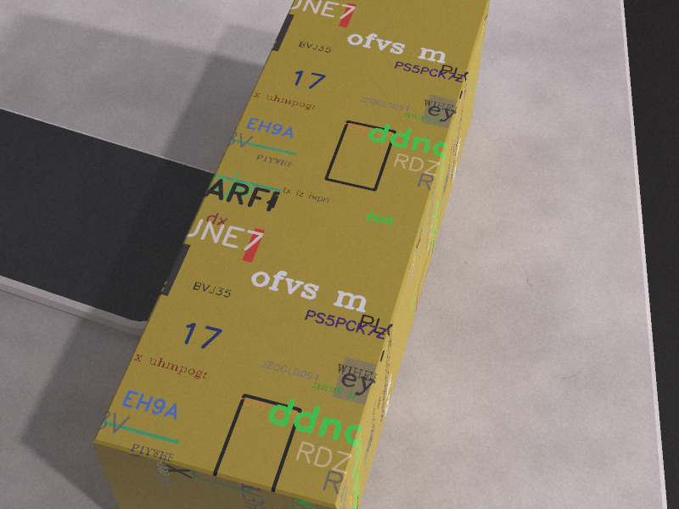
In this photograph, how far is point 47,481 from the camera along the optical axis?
1.148 feet

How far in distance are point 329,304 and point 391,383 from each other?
0.180ft

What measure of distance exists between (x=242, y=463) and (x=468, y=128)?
20.1 cm

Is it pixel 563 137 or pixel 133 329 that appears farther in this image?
pixel 563 137

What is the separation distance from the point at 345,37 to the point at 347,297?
109 millimetres

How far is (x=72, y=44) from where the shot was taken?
1.530ft

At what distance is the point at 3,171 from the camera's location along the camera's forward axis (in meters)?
0.414

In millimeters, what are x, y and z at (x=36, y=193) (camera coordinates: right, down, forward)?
(-115, -23, 408)

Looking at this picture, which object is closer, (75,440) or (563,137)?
(75,440)

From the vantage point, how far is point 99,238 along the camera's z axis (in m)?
0.396

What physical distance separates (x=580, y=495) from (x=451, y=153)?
4.87 inches

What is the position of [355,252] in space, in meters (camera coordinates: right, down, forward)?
(0.005, -0.001, 0.324)

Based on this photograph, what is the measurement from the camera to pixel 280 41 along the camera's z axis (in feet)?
1.233

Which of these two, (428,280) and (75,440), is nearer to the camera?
(75,440)

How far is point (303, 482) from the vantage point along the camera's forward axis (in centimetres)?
28.1

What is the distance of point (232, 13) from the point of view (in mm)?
478

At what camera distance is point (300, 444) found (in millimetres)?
288

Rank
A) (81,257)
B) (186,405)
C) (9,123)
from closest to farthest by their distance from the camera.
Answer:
(186,405), (81,257), (9,123)

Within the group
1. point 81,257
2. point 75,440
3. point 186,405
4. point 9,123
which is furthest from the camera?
point 9,123

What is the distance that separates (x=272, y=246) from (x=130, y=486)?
0.081 m

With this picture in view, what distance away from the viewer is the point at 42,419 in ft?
1.190

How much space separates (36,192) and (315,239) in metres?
0.137

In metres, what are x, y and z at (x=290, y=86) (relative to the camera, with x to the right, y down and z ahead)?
(-0.016, -0.057, 0.363)
